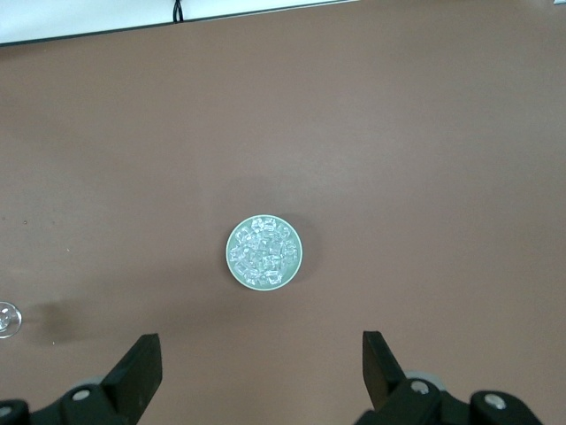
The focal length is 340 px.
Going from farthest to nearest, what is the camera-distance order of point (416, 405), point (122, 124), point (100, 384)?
1. point (122, 124)
2. point (100, 384)
3. point (416, 405)

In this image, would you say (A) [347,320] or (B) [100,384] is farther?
(A) [347,320]

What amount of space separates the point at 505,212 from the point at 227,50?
24.51 inches

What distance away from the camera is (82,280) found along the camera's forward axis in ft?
2.114

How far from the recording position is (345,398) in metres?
0.668

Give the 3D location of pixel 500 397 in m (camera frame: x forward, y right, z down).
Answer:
(0.096, 0.061, 0.052)

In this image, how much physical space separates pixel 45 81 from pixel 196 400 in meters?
0.670

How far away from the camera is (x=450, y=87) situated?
2.154 feet

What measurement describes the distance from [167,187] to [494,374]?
740 millimetres

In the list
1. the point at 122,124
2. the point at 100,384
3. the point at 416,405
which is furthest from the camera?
the point at 122,124

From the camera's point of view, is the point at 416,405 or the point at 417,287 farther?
the point at 417,287

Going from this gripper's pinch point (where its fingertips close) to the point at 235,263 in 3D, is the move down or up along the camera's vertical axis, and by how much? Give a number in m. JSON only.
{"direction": "down", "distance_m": 0.028}

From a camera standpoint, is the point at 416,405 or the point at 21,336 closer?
the point at 416,405

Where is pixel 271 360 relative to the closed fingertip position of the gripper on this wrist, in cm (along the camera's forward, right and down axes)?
(49.7, -1.6, 22.4)

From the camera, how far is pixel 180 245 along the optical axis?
64.9 cm

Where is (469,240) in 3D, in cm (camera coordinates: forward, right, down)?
(66.6, 36.1, 5.2)

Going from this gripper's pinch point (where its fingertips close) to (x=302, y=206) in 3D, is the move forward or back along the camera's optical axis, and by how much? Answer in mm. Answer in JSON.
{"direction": "forward", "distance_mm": 490}

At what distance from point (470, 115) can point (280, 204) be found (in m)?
0.406

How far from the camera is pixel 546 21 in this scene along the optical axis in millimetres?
658

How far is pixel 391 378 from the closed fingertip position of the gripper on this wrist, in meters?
0.069

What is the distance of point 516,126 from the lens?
66.3 cm

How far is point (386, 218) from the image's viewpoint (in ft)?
2.165

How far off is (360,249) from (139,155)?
17.95 inches

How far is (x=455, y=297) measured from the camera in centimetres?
66.9

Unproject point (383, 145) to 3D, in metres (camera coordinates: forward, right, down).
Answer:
(0.656, 0.189, -0.131)

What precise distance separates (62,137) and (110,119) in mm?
98

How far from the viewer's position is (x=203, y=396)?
0.658 metres
